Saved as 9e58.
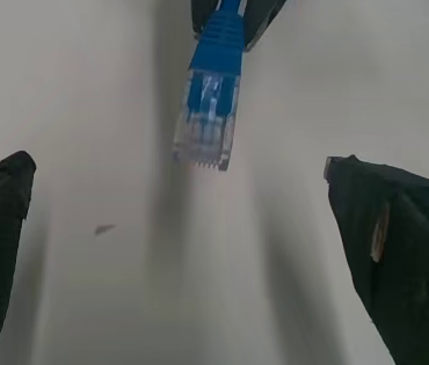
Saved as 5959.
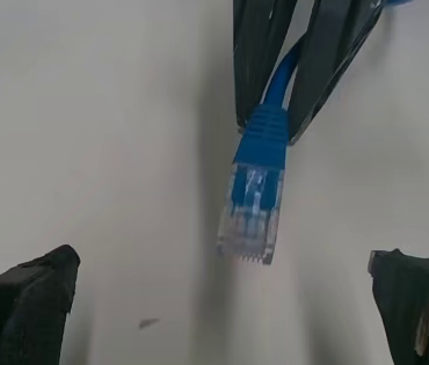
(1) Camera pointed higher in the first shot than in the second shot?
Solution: no
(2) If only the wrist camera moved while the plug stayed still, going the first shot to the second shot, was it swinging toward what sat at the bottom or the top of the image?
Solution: the top
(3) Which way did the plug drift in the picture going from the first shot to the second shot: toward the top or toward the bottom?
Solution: toward the bottom
